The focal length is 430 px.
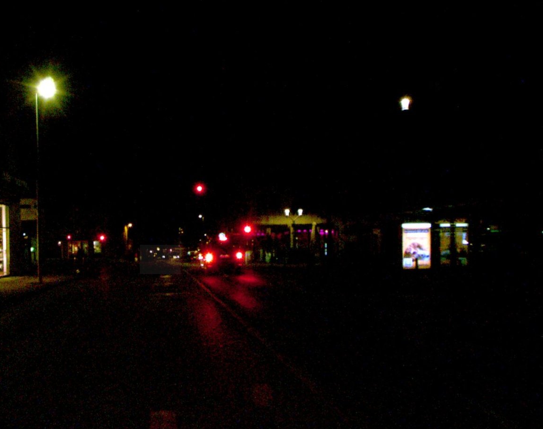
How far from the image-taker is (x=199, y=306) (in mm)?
11445

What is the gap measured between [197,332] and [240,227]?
1519 inches

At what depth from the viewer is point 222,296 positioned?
44.6 ft

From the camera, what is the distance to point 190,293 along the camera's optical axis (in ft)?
48.5

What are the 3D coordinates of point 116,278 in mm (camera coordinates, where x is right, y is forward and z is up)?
(-8408, 21724, -3372)

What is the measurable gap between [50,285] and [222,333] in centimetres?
1154

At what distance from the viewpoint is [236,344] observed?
22.9 feet

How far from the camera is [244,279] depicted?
1983 centimetres

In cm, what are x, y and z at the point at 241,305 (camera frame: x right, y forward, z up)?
(-89, 1177, -248)

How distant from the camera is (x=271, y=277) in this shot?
21.2 m

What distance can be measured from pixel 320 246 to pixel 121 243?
104ft

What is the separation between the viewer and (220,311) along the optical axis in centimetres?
1050

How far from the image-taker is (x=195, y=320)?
9191 millimetres

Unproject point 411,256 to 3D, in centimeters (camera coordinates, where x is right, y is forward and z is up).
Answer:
(542, 1968, -183)

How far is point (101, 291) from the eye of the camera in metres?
15.0

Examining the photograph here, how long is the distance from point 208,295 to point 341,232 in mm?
27594
